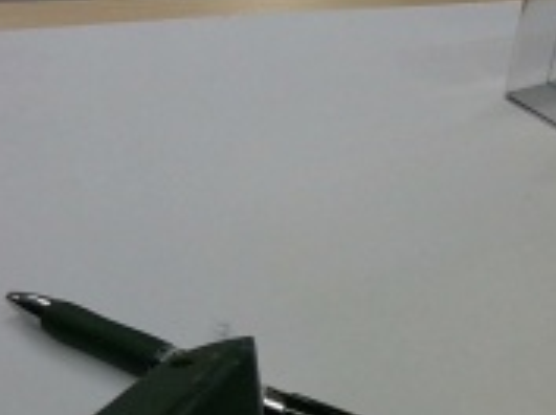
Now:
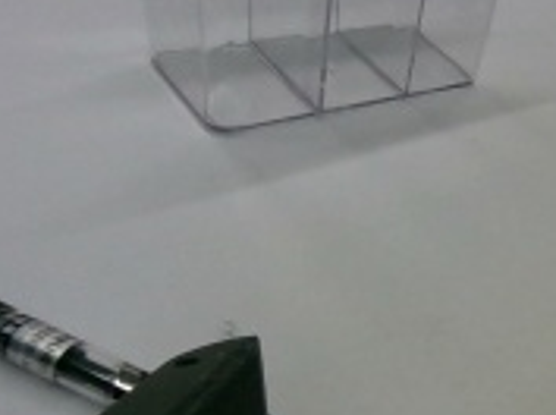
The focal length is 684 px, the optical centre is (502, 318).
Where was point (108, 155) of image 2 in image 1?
[224, 222]
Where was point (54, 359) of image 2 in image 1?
hidden
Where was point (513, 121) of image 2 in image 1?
out of view
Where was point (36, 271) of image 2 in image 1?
[180, 318]
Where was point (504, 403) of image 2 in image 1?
out of view
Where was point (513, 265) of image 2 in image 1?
out of view
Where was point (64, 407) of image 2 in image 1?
out of view
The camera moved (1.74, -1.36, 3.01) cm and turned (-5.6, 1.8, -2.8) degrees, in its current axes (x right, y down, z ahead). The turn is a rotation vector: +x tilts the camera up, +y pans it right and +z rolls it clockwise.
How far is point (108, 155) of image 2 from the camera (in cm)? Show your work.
In image 1: (224, 222)
Lens distortion: small
With the camera's turn undone = (224, 222) rotated by (5.6, -1.8, 2.8) degrees = (200, 136)
Parallax in x = 200 - 108 = 92 px
Pixels from centre = 200 - 502 = -302 px
Depth = (focal length × move right - pixels from centre × move ahead) / parallax = (684 × 1.74 - (-302) × 3.01) / 92 = (1190.16 - (-909.02)) / 92 = 2099.18 / 92 = 22.8 cm
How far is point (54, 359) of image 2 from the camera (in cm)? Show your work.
In image 1: hidden, so can't triangulate
Estimated depth ≈ 16.1 cm
